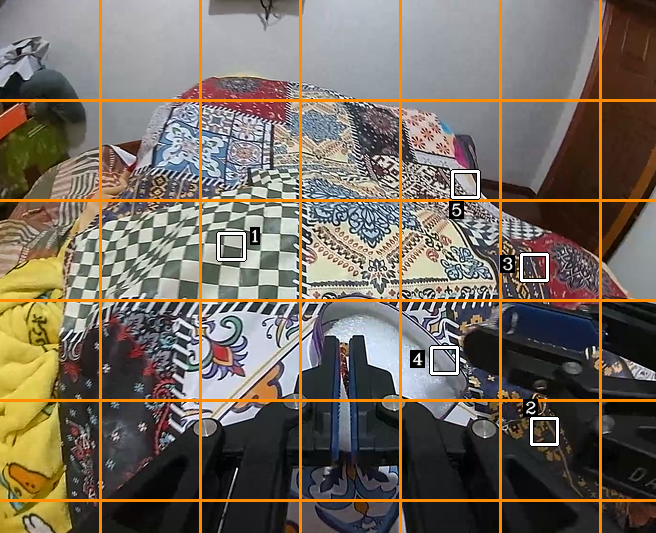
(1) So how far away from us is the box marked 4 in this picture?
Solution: ~164 millimeters
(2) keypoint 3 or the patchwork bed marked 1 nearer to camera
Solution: the patchwork bed marked 1
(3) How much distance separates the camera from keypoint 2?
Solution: ~153 millimeters
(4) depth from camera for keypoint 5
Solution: ~590 millimeters
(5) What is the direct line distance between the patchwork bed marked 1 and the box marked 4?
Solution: ~169 millimeters
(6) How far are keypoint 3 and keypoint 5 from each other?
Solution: ~384 millimeters
